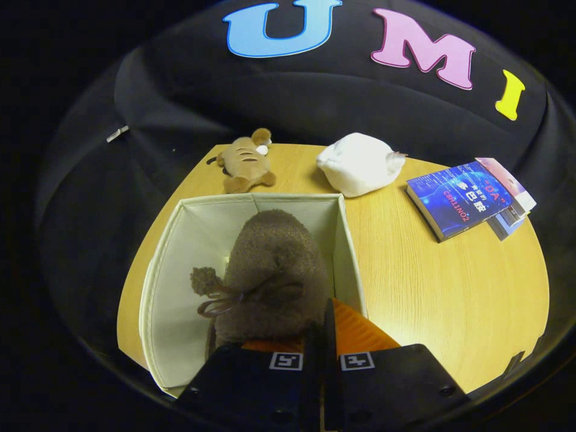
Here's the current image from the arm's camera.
In the depth comparison of the open white box located at [165, 264] and point [283, 161], the closer one is the open white box located at [165, 264].
From the lens, point [230, 166] is about eighteen inches away.
The camera depth at point [180, 120] is twenty-three inches.
Point [465, 235] sits twelve inches from the camera.
The camera sees point [342, 342] at a depth of three inches.
In this image, the depth of point [473, 205] is roughly eleven inches.
